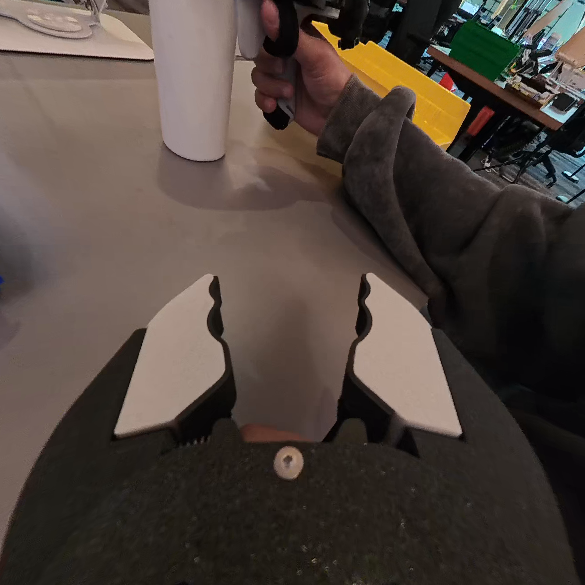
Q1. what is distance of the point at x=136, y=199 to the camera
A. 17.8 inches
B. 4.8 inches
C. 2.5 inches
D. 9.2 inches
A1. D.

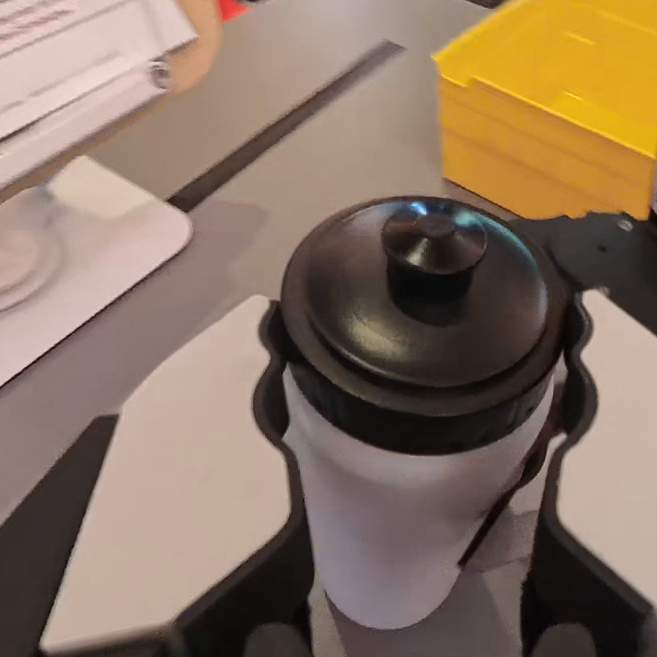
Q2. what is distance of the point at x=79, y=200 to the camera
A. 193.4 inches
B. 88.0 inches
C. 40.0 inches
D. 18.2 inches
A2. D.

